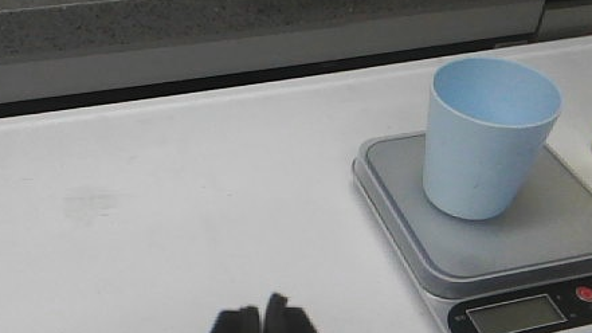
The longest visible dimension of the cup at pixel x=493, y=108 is 102 mm.
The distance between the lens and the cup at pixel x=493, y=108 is 428 mm.
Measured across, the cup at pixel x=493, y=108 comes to 65 mm.
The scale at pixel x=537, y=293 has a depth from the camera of 405 mm.
